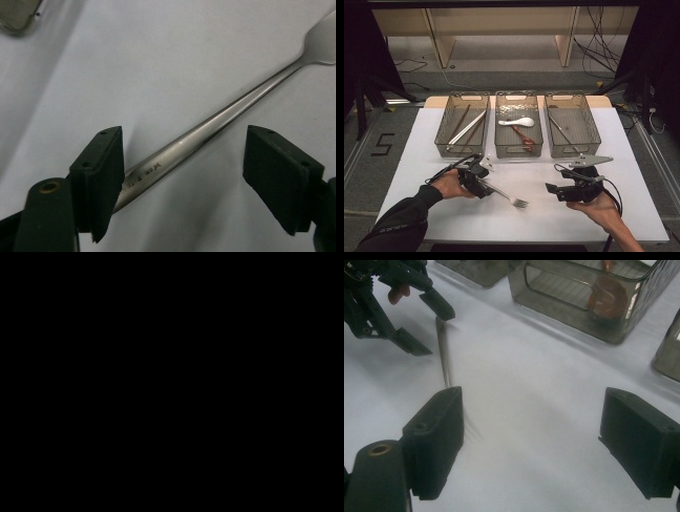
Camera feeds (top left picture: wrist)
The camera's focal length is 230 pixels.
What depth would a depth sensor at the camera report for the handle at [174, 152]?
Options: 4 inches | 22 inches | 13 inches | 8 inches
4 inches
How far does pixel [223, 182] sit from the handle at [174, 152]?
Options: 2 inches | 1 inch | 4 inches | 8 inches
1 inch
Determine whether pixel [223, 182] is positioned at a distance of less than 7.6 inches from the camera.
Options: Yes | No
Yes
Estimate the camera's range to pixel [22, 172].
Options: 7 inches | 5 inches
5 inches
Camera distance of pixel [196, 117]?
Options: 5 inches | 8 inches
5 inches
